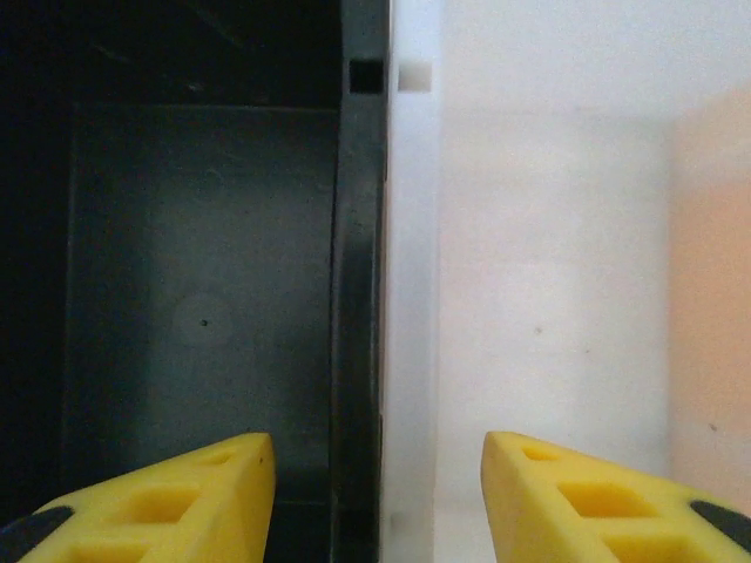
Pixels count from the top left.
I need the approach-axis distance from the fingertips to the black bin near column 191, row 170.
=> approximately 0.099 metres
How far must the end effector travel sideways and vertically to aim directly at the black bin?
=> left by 0.067 metres; up by 0.036 metres
